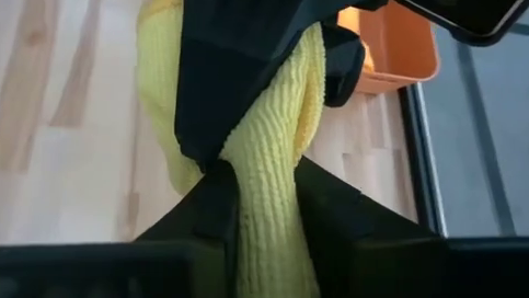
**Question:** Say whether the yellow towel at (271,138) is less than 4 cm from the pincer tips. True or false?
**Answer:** true

